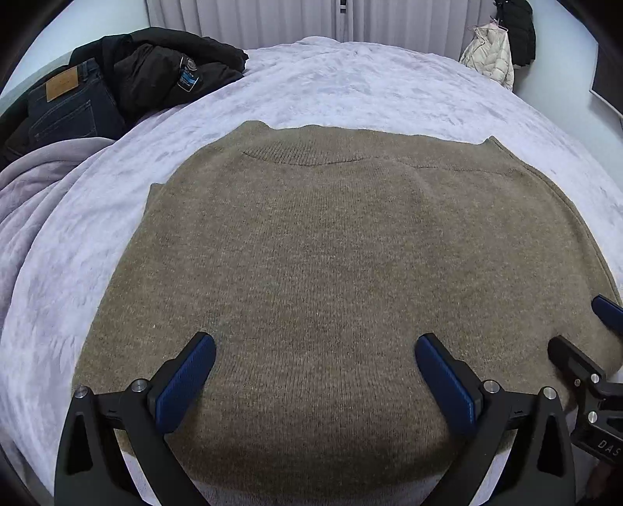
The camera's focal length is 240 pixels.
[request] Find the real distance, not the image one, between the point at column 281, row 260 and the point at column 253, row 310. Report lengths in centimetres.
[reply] It's about 3.1cm.
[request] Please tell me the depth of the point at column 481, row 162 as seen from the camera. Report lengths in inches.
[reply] About 7.7in from the camera.
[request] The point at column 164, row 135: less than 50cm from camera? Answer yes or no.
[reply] yes
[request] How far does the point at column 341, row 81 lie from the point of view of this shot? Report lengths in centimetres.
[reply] It's about 34.9cm away.
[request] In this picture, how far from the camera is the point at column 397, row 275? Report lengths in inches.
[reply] Close to 4.7in.
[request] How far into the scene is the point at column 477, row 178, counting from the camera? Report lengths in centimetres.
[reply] It's about 18.0cm away.
